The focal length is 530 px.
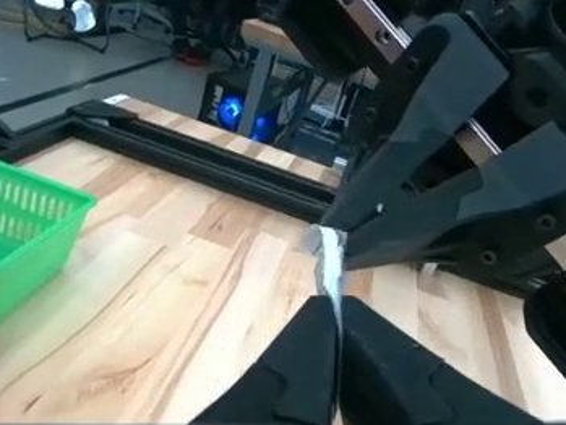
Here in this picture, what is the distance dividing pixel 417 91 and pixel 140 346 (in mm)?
259

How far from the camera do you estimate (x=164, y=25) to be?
4493mm

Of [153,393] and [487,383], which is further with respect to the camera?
[487,383]

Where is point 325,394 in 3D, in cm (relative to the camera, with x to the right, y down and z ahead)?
(0.5, 2.3, 6.5)

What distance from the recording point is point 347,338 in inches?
3.43

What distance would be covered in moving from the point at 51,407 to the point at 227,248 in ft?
0.73

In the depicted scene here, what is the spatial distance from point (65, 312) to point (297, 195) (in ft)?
0.97

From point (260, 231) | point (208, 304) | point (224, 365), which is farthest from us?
point (260, 231)

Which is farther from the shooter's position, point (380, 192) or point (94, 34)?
point (94, 34)

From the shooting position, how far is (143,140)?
1.955ft

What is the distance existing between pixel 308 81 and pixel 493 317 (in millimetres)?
2422

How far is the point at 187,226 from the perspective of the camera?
1.611 ft

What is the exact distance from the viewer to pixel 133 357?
0.33 meters

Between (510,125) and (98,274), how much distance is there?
0.32 metres

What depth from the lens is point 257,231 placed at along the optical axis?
51.9 centimetres

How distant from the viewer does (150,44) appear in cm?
431.9

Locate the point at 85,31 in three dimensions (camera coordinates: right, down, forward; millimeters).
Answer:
(-1435, -1310, 3855)

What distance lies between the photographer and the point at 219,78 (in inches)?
95.99

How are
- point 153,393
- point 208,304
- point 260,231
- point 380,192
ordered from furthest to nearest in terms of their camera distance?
point 260,231
point 208,304
point 153,393
point 380,192

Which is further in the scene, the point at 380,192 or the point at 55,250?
the point at 55,250

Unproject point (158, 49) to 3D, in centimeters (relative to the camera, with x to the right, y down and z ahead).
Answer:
(-99.1, -129.1, 422.1)

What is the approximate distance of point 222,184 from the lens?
576 millimetres

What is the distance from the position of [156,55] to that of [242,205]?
3.85 metres
